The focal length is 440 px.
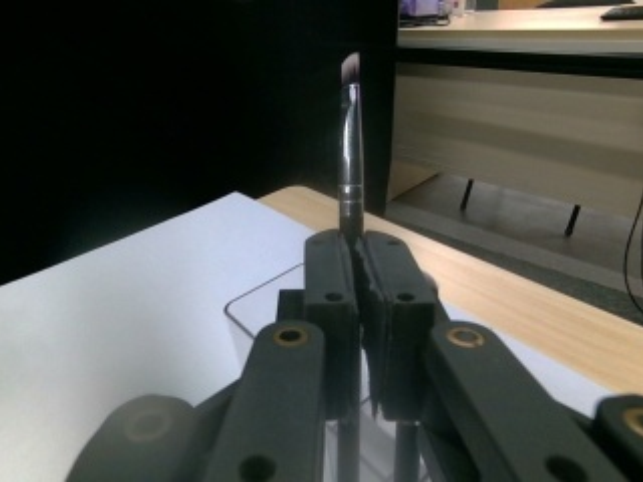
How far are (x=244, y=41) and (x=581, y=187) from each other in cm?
103.7

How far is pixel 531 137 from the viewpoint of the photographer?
1.326 meters

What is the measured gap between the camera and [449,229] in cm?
174.6

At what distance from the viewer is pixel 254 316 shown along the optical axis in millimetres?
237

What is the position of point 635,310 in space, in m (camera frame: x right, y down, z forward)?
(0.905, 0.200, 1.266)

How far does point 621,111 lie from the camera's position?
44.61 inches

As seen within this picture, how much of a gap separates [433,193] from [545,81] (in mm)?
836

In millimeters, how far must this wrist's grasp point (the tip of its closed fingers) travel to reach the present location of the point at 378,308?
34

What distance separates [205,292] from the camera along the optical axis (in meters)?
0.413

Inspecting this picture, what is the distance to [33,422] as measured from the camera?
0.301 metres

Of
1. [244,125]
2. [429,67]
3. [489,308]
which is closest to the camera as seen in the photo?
[489,308]

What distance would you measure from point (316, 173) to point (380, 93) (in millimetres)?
304

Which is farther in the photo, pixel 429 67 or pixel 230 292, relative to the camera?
pixel 429 67

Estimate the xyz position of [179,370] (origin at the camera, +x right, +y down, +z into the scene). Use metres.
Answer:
(-0.108, 0.099, 0.331)

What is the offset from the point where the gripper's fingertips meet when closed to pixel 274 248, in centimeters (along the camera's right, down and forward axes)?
(-5.7, 0.1, 35.7)

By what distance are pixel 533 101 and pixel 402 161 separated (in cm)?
54.7

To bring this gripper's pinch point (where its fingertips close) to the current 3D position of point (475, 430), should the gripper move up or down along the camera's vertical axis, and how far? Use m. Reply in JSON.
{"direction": "down", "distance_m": 0.018}

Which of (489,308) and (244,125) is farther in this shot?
(244,125)

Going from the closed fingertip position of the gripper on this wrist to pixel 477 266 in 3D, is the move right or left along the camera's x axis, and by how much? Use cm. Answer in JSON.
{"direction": "right", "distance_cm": 15.0}

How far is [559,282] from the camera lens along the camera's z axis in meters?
1.411

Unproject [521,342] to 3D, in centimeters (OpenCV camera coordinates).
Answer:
(16.0, 8.1, 35.2)

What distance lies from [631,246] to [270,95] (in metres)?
1.345

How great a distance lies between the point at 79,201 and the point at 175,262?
370 millimetres

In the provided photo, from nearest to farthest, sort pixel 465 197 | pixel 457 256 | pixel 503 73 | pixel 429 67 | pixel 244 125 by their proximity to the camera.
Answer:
1. pixel 457 256
2. pixel 244 125
3. pixel 503 73
4. pixel 429 67
5. pixel 465 197

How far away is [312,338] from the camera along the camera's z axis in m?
0.070

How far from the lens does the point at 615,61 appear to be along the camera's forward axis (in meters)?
0.777
